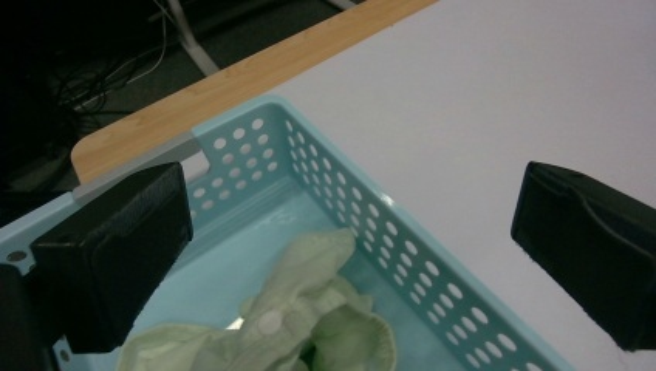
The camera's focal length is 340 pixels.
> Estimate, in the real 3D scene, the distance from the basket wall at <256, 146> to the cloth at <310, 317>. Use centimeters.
14.5 centimeters
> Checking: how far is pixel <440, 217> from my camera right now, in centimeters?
27.1 centimeters
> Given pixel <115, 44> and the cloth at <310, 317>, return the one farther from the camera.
Pixel <115, 44>
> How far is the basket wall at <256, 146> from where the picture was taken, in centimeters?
25.4 centimeters
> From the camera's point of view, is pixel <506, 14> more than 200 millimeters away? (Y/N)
Y
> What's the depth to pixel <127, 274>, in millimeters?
65 millimeters
